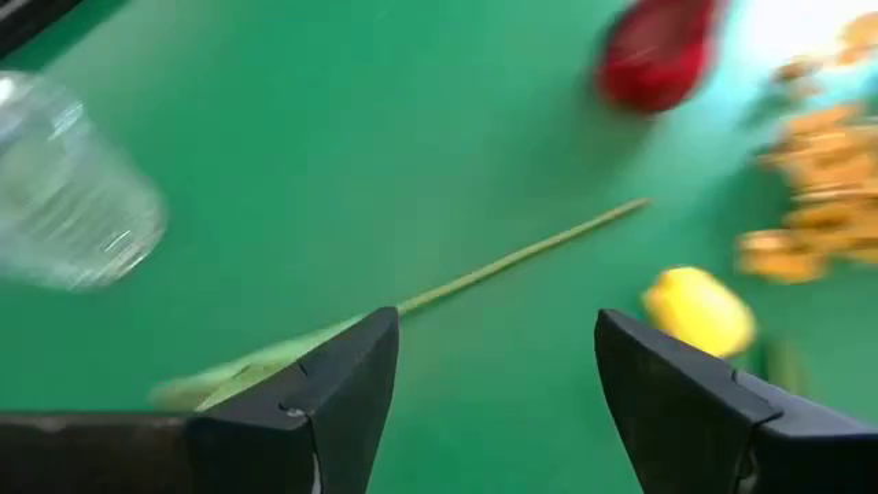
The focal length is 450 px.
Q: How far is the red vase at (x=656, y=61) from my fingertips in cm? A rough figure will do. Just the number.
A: 23
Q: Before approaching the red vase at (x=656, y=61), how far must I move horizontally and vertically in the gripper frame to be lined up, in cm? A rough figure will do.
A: right: 11, then up: 7
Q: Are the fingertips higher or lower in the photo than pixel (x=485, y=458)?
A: higher
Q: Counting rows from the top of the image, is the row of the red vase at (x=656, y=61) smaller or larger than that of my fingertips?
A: smaller
